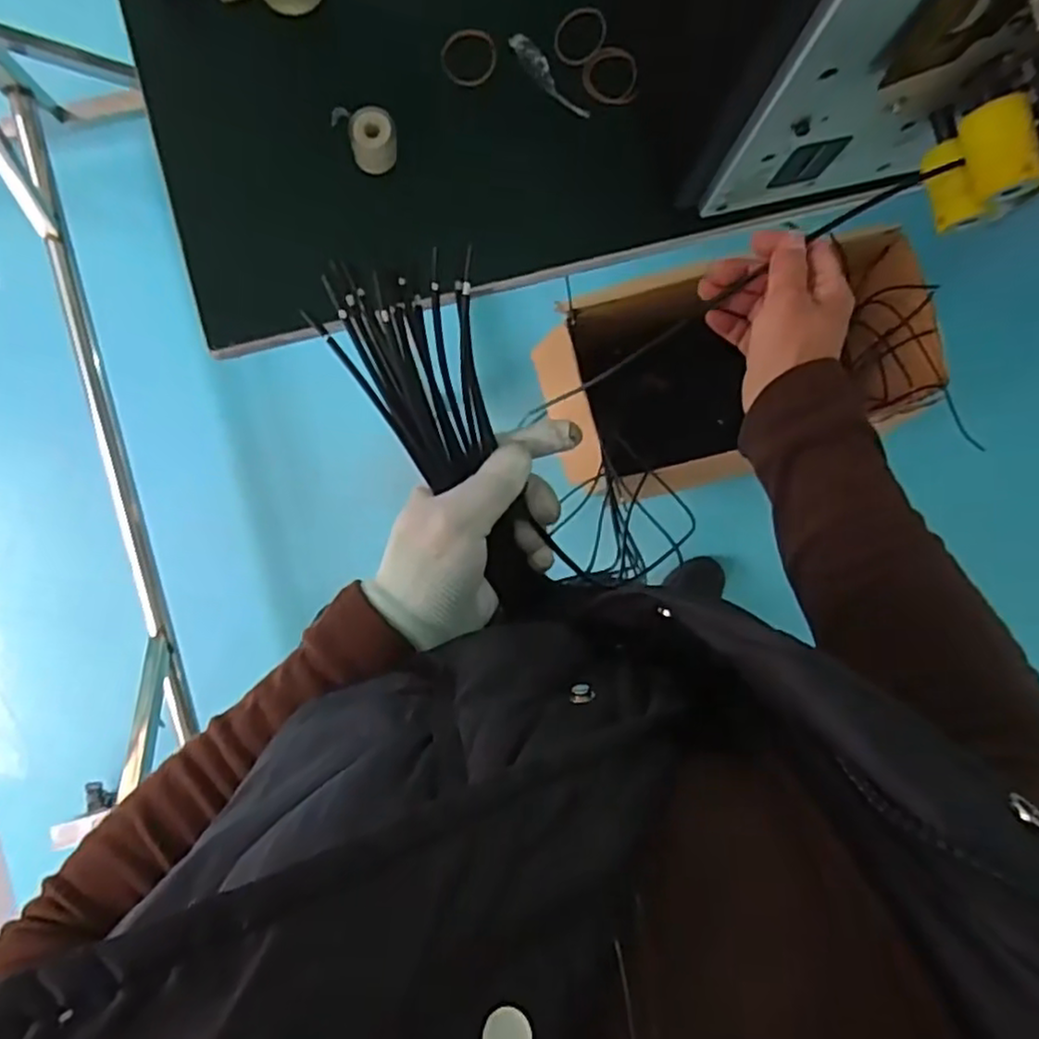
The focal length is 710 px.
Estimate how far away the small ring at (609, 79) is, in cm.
55.4
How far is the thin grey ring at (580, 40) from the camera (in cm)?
55.0
